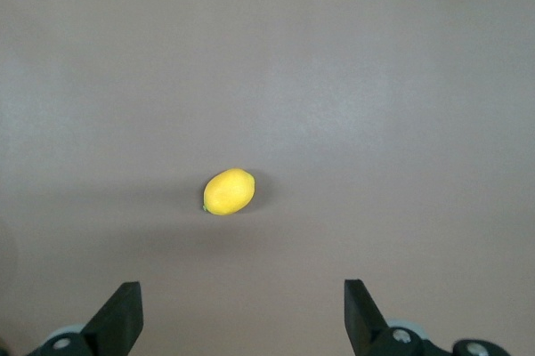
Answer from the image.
How far laterally do the gripper fingers have to travel to be aligned with the lemon @ (x=230, y=191)? Answer: The arm's lateral step to align the jaws with the lemon @ (x=230, y=191) is 4.0 cm left.
Please estimate how far the lemon @ (x=230, y=191) lies ahead of the gripper tips along its pointing axis. Answer: Looking down the gripper's axis, the fingertips are behind the lemon @ (x=230, y=191) by 34.6 cm.
